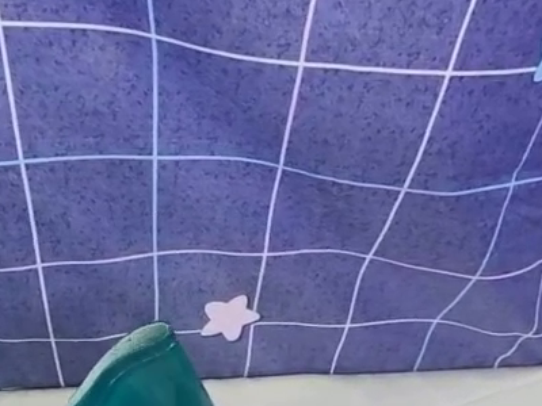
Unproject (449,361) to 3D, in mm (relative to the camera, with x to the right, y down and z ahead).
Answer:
(217, 212, 769)

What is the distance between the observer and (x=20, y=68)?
47.6cm

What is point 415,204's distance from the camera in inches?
22.00

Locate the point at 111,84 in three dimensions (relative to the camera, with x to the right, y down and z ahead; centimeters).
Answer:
(-11.9, -9.5, 49.9)

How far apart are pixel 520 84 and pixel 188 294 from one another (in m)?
0.35

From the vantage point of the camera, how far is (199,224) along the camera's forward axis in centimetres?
58.4

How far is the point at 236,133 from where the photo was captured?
531mm

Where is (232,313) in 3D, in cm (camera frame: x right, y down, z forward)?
(-4.0, 12.7, 65.8)

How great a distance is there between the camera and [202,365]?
0.70 meters

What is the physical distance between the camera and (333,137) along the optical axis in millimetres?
510

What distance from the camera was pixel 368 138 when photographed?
511mm

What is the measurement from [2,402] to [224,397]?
0.25 meters

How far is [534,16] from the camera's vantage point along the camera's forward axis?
479 mm

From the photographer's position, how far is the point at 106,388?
41.2 centimetres
